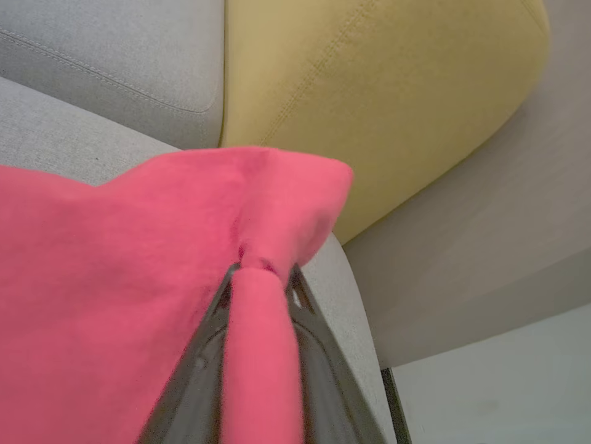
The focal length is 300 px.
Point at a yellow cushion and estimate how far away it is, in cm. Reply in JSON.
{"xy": [377, 84], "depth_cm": 33.8}
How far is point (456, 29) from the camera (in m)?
0.302
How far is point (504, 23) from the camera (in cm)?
30.3
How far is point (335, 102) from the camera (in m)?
0.357
